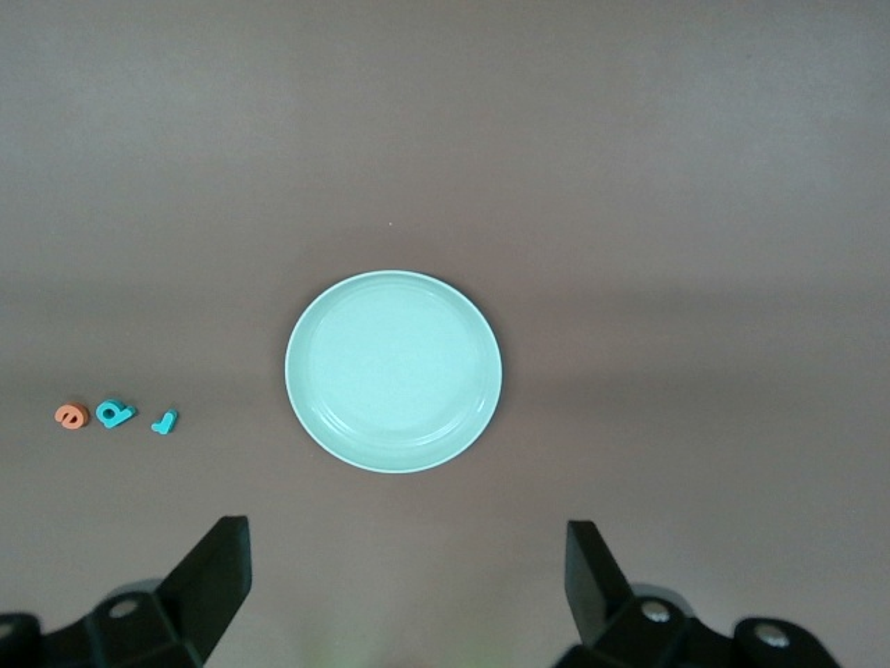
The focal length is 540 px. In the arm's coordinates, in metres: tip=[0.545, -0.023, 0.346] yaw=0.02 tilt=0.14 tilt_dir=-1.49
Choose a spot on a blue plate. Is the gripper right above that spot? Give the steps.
Blue plate: pixel (394, 358)
Going straight down, the gripper lands at: (428, 305)
Gap right in the image ≈ -0.034 m
Gap up in the image ≈ -0.051 m
Image right, in the arm's axes = (cos(yaw), sin(yaw)) = (cos(0.02), sin(0.02)) = (1.000, 0.020)
Image up, in the arm's axes = (-sin(yaw), cos(yaw)) = (-0.020, 1.000)
Move = gap right · image right + gap up · image up = -0.034 · (1.000, 0.020) + (-0.051) · (-0.020, 1.000) = (-0.033, -0.052) m
Target = tip + move = (0.545, -0.023) + (-0.033, -0.052) = (0.512, -0.075) m
Length of the move = √((-0.033)² + (-0.052)²) = 0.062 m
Lined up (within 0.02 m)? 0.062 ≥ 0.02, so no
